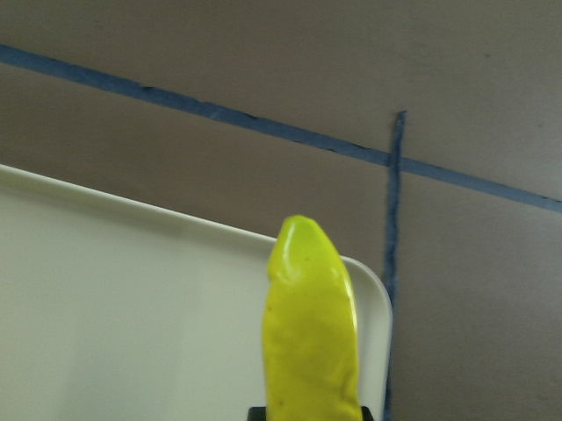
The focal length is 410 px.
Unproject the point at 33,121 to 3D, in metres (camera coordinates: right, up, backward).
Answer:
(-0.130, 0.048, -0.213)

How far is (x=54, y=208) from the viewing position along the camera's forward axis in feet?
0.682

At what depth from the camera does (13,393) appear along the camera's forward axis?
0.627ft

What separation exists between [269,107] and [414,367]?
19.6 cm

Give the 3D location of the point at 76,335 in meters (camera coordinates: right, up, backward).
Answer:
(-0.102, -0.061, -0.204)

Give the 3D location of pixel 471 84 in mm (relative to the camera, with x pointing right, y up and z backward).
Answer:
(151, 102, -325)

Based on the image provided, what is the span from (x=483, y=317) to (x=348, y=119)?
173mm

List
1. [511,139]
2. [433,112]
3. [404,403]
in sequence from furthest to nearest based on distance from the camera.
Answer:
[511,139] > [433,112] > [404,403]

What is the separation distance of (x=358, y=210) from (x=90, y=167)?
16.5cm

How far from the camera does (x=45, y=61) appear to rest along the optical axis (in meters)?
0.219

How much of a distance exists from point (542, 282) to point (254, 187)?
244mm

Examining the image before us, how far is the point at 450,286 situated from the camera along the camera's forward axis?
0.953 ft

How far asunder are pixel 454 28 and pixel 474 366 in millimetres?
260

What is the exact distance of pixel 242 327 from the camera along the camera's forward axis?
0.765 ft

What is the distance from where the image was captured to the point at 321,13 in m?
0.285

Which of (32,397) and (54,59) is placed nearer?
(32,397)

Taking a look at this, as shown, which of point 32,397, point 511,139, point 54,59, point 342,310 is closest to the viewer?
point 342,310

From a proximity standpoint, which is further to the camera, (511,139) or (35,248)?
(511,139)

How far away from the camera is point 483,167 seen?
317mm

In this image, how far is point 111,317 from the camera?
0.211 metres

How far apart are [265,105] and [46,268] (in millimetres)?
155

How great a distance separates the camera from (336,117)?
0.278 metres

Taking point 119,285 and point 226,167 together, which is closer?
point 119,285
